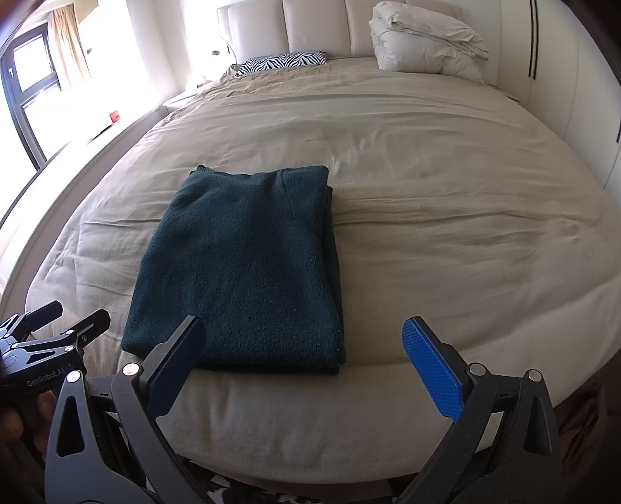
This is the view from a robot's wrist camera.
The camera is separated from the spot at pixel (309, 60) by 115.6 centimetres.
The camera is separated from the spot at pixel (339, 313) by 20.8 centimetres.
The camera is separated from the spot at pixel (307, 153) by 39.2 centimetres.
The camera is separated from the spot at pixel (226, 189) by 30.5 centimetres.
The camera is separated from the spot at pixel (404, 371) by 17.7 centimetres.
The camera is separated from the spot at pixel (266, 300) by 21.0 centimetres.
